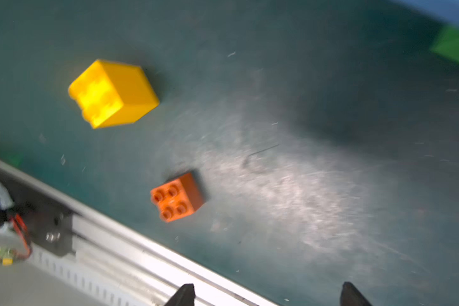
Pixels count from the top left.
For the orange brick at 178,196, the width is 4.1 cm.
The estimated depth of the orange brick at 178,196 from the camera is 19.0 cm.
